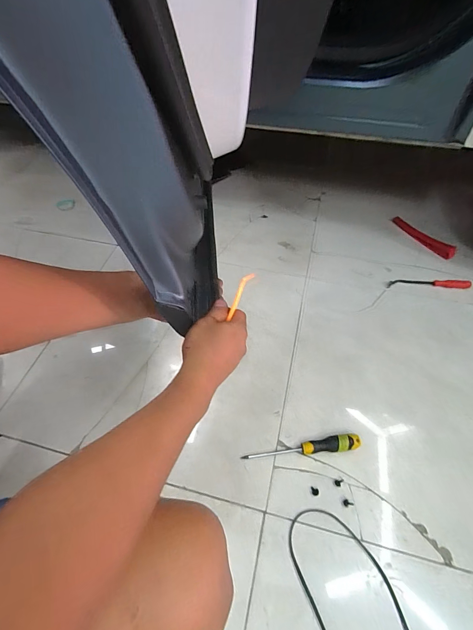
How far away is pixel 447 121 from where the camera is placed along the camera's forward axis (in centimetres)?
71.0

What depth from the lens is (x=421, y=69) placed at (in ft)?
2.230

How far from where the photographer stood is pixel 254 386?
0.730 m

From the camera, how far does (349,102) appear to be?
2.458 ft

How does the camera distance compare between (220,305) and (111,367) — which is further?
(111,367)

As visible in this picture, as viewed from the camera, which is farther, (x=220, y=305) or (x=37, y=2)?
(x=220, y=305)

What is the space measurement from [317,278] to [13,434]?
0.827 metres

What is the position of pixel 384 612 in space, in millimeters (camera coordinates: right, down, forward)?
(230, 463, 500)

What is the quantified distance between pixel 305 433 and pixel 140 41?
65.2cm

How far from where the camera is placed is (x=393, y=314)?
2.763ft

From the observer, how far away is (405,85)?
703 millimetres

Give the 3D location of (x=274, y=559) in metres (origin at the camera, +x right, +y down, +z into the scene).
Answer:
(0.064, 0.408, 0.537)

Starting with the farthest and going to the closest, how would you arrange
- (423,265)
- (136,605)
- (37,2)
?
(423,265), (136,605), (37,2)

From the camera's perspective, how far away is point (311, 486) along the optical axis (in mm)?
601

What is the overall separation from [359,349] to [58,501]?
0.697 meters

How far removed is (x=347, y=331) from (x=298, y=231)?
0.401 metres

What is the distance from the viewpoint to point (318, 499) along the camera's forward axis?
590 millimetres

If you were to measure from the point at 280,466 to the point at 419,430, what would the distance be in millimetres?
298

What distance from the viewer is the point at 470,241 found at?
0.949 m

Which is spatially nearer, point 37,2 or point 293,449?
point 37,2

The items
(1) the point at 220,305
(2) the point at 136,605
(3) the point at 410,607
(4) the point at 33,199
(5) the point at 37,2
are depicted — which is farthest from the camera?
(4) the point at 33,199

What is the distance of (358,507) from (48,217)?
4.084 feet

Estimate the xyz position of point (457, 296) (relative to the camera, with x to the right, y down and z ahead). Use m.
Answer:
(0.597, -0.050, 0.869)
